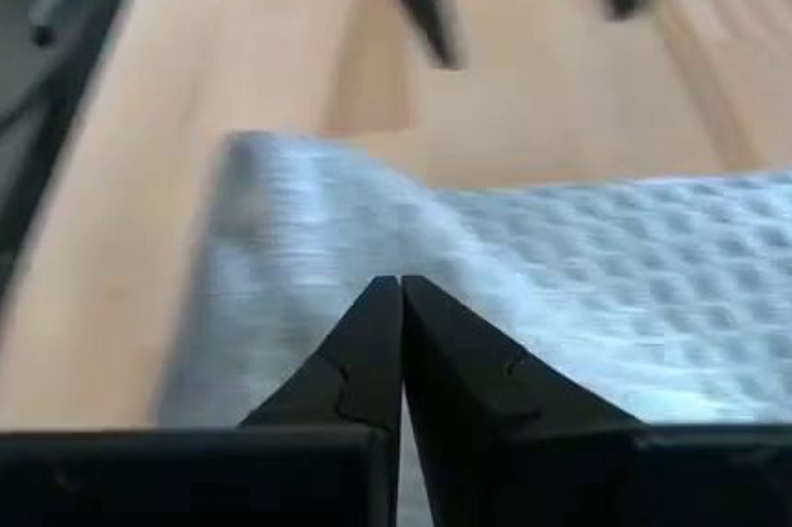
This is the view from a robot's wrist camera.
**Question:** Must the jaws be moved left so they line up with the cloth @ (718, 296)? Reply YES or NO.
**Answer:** NO.

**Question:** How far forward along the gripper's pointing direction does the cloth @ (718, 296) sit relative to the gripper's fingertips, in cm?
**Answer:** 2.1

